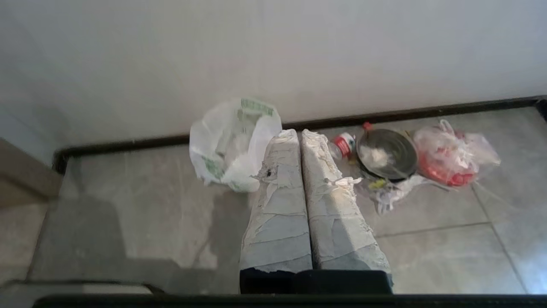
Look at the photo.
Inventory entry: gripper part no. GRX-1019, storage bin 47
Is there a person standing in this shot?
No, nobody is visible.
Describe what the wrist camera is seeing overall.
The camera looks down at a grey tiled floor along a pale wall with a dark baseboard. Two gripper fingers wrapped in whitish tape reach into the middle of the view. A white plastic bag sits to their left, and a dark round pan and a clear bag with something red in it are to their right.
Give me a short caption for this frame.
Taped gripper above bags and a pan on a tiled floor
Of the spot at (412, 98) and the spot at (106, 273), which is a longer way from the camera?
The spot at (412, 98).
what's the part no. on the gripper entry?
GRX-1019
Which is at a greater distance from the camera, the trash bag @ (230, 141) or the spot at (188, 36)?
The trash bag @ (230, 141).
